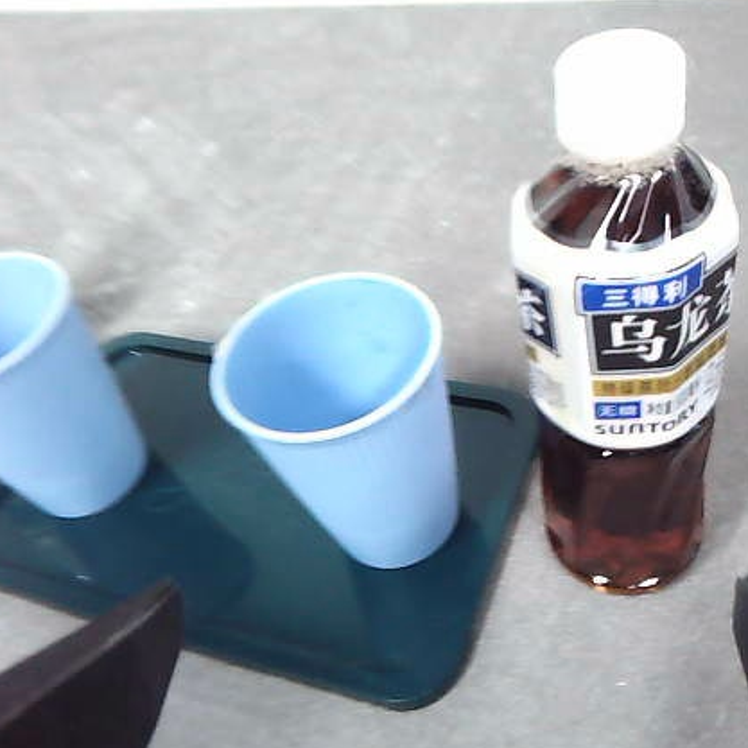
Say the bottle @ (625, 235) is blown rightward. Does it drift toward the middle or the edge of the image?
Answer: the edge
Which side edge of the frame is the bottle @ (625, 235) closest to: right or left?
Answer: right
